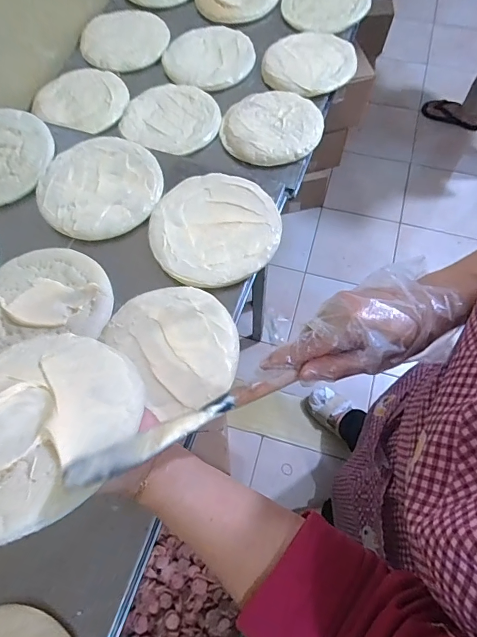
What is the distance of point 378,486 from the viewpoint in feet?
1.505

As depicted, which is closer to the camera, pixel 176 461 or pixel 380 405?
pixel 176 461

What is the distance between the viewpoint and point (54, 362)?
14.66 inches

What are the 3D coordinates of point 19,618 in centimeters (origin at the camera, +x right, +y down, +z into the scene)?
(-24.2, 33.0, 45.1)

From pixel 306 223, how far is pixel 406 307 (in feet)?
4.380

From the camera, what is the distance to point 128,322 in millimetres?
585

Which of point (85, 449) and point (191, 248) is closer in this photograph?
point (85, 449)

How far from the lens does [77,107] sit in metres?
0.875

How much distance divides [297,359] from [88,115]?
0.793 meters

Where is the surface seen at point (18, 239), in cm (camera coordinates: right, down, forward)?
(-35.9, -12.8, 66.7)

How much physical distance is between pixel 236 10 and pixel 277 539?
1150mm

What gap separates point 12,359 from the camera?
1.237 feet

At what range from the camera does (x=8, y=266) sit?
63.6cm

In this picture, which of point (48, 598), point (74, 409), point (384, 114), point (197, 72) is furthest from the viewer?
point (384, 114)

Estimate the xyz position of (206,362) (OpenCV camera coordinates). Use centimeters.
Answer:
(-4.3, 5.9, 55.2)

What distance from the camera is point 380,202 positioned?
164.0 centimetres

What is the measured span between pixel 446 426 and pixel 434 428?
11 mm

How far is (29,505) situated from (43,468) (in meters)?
0.025

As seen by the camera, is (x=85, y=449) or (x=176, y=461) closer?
(x=85, y=449)

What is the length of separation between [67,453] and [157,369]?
262 millimetres

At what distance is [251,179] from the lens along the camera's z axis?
69.7 cm

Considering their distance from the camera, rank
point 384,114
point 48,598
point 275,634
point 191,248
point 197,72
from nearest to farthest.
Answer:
1. point 275,634
2. point 48,598
3. point 191,248
4. point 197,72
5. point 384,114

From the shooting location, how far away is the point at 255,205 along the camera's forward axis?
0.659 meters
